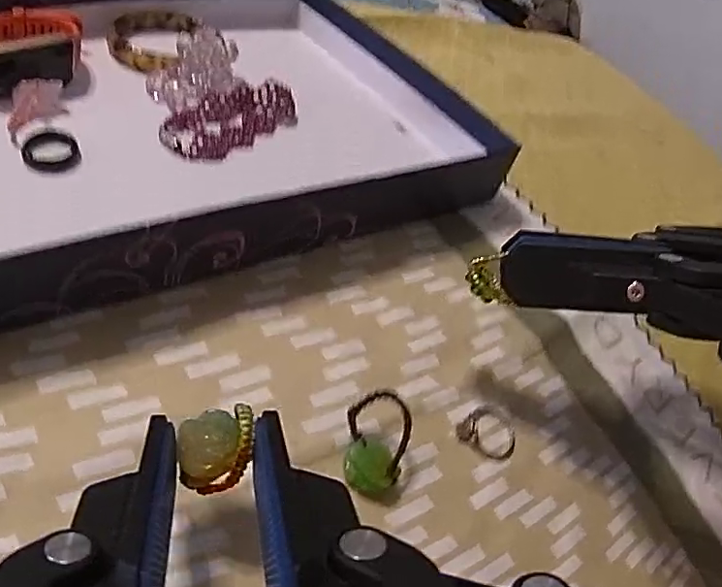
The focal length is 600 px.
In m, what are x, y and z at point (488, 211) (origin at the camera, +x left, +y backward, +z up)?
(-0.062, -0.280, 0.038)

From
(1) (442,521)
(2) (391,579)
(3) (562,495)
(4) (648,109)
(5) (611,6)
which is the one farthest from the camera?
(5) (611,6)

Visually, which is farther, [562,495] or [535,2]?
[535,2]

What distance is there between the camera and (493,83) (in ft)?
1.315

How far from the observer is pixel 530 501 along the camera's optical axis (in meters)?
0.178

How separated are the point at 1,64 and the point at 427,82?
8.13 inches

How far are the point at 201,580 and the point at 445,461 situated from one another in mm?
81

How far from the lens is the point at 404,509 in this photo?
0.527ft

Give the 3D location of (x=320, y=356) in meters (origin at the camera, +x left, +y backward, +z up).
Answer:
(0.012, -0.186, -0.020)

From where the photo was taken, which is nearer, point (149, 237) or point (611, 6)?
point (149, 237)

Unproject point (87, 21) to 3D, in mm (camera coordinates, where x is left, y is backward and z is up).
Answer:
(136, -265, 144)

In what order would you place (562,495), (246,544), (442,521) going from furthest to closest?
(562,495), (442,521), (246,544)

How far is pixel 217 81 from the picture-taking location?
258 millimetres

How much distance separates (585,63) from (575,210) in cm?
30.4

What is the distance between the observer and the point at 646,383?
23.8 cm

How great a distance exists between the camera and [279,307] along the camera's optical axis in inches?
7.63

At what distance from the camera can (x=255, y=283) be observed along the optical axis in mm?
197

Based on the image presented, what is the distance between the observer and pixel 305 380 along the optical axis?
0.178m

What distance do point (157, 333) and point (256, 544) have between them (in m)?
0.069

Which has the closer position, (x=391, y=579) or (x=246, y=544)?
(x=391, y=579)

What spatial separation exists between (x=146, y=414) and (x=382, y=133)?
19.5cm

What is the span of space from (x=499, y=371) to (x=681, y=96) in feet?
5.366

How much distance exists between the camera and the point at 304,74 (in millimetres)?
311
